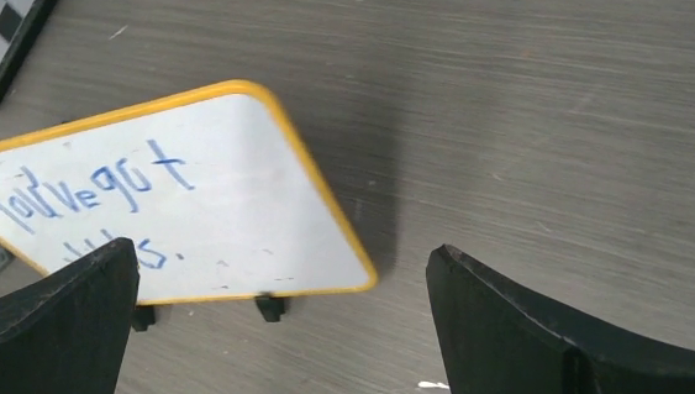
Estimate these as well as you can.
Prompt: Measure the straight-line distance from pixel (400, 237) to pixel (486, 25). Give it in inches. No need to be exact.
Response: 7 in

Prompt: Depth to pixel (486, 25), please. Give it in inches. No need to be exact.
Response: 16 in

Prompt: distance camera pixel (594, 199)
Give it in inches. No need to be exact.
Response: 15 in

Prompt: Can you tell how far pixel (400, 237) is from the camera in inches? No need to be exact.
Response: 17 in

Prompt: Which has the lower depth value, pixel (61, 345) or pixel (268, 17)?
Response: pixel (61, 345)

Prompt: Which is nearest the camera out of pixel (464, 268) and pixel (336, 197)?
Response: pixel (464, 268)

